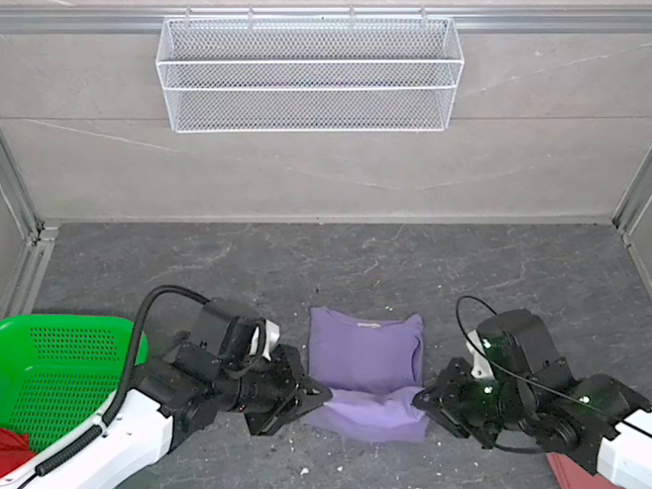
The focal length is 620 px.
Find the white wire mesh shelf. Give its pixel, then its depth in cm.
(419, 76), 90.3 cm
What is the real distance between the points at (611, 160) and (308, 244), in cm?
58.3
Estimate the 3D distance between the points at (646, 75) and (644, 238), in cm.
35.2
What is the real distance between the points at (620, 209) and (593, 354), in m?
0.360
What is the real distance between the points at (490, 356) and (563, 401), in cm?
8.8
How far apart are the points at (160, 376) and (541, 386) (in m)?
0.374
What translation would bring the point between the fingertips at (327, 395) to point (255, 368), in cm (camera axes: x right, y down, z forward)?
-8.6, -4.7, -8.7
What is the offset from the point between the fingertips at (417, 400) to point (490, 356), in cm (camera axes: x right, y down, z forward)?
4.5, -7.8, -16.5
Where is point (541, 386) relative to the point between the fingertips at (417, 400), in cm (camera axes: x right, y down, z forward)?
8.5, -5.3, -19.7
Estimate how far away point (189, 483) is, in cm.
90.4
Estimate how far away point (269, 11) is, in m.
0.928
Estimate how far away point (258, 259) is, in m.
1.174
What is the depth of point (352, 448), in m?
0.932
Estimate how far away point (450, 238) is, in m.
1.205
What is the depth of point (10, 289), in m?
1.189
